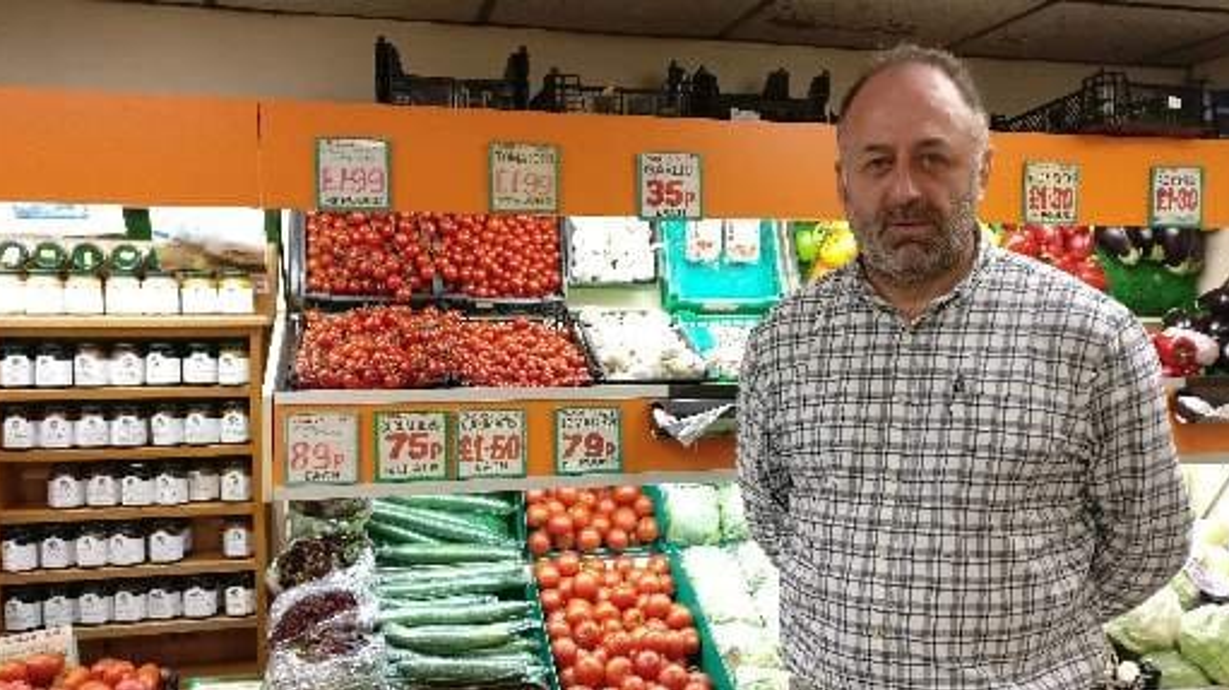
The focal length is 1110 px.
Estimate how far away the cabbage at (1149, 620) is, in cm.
372.5
